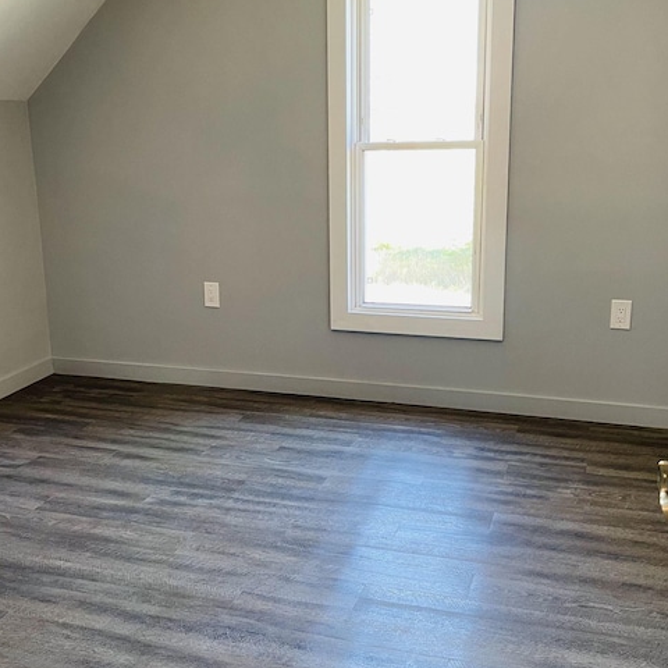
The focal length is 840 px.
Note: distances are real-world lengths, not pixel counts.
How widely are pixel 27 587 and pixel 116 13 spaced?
2548mm

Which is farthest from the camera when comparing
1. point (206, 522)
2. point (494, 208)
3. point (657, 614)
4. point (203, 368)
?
point (203, 368)

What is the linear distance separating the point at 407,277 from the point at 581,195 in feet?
2.64

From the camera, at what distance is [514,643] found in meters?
2.11

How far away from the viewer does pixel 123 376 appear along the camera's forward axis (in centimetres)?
418

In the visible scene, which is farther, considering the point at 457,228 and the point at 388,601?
the point at 457,228

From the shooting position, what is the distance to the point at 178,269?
3945 mm

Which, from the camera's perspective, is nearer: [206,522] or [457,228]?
[206,522]

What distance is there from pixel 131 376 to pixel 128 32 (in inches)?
64.6

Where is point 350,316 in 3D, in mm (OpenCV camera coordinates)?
(71, -78, 3742)

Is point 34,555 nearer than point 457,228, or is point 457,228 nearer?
point 34,555

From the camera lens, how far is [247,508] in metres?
2.80

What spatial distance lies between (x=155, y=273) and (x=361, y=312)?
1.03m

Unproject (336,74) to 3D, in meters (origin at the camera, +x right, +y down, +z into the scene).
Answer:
(0.01, -1.08, 3.47)

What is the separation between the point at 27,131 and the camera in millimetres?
3957

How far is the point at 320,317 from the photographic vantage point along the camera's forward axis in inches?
150

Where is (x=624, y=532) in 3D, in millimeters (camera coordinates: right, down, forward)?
(897, 613, 2641)

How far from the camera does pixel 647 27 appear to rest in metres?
3.11

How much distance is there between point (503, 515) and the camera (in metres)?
2.75

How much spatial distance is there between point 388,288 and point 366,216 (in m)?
0.34

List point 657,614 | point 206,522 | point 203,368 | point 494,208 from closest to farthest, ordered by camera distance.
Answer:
point 657,614
point 206,522
point 494,208
point 203,368

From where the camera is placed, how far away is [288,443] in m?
3.34

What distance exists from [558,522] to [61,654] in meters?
1.54
